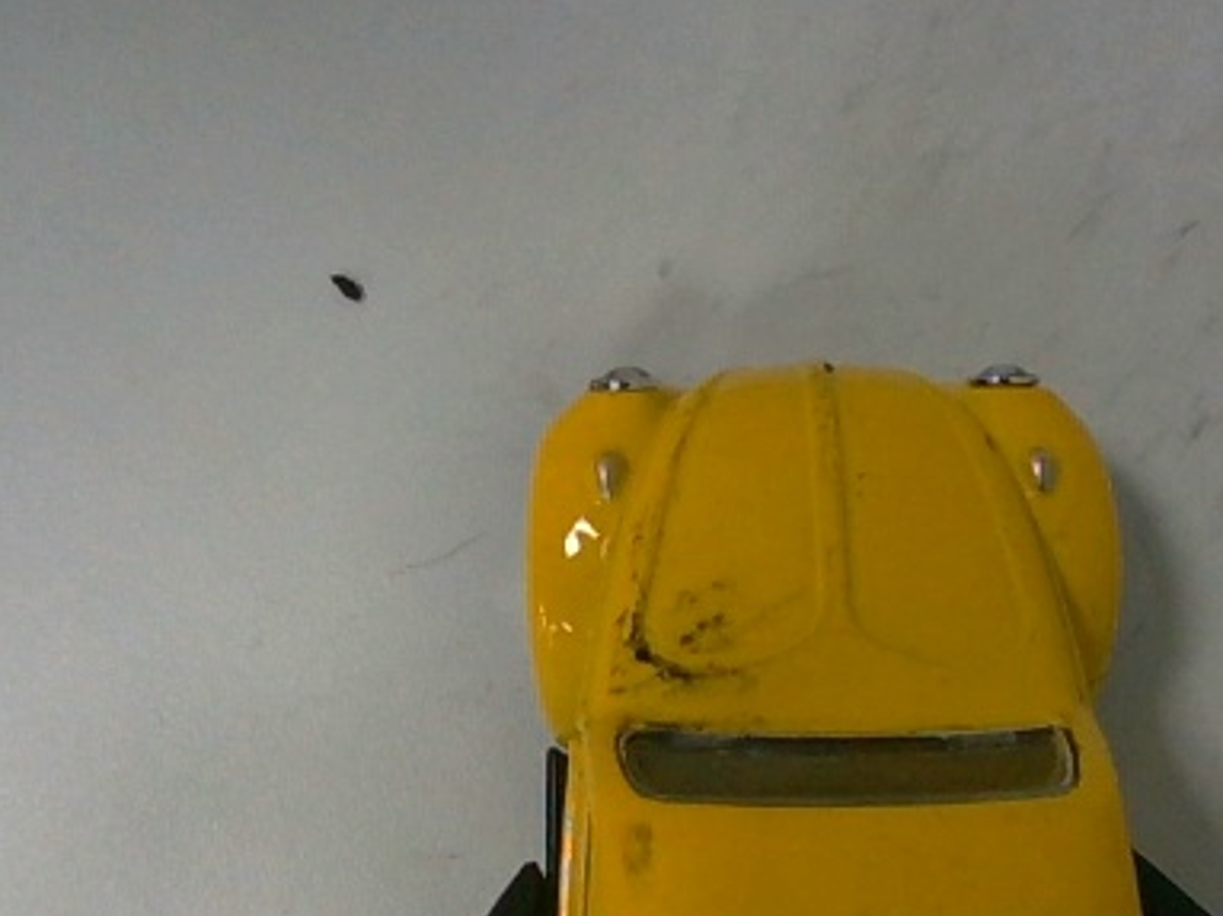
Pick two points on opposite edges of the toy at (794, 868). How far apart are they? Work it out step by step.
True size ≈ 3.7 cm
Edge pixels: (557, 871), (1132, 864)
Apparent size = √((1132 - 557)² + (871 - 864)²) = 575 px
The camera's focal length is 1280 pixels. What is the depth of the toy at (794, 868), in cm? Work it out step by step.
Distance = focal length · true size / apparent size = 1280 · 3.7 / 575 = 8.2 cm
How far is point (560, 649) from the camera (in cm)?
9.5
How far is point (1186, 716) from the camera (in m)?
0.114
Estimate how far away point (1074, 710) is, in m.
0.087
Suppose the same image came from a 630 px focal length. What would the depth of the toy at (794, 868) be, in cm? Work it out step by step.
Distance = focal length · true size / apparent size = 630 · 3.7 / 575 = 4.1 cm
